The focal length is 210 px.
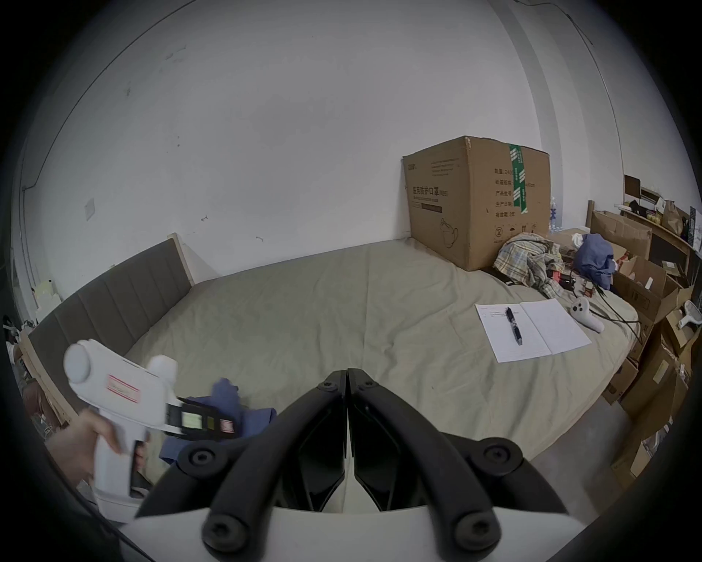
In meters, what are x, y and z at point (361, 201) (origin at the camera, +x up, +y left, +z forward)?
(0.457, -0.062, 1.129)

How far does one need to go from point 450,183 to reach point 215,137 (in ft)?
4.183

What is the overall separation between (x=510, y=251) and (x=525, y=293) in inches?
6.72

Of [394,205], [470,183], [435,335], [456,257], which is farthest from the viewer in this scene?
[394,205]

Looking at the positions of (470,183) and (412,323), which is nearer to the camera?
(412,323)

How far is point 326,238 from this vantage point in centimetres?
119.5

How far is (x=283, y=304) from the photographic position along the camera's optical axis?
70.0cm

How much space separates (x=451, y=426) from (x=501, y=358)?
0.189 m

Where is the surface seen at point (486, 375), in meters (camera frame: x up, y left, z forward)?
(-0.177, -0.257, 0.315)

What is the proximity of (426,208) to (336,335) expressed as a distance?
2.566 feet

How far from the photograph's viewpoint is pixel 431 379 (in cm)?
34.1

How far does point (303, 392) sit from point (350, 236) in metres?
0.977

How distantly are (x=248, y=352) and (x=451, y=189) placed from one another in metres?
0.876

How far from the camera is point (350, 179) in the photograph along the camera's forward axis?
1.071 metres

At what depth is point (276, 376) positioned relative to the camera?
40.3 cm

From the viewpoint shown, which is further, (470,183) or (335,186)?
(335,186)

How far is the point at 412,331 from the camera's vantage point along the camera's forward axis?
474 mm

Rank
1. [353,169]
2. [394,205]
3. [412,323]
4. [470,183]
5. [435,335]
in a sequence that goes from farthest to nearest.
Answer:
[394,205], [353,169], [470,183], [412,323], [435,335]

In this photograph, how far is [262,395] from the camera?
1.172 ft

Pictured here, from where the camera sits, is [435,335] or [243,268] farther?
[243,268]

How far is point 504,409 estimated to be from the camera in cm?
24.1

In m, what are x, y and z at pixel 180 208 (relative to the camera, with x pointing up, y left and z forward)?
(0.471, 1.091, 0.982)

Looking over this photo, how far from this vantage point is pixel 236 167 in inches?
37.60
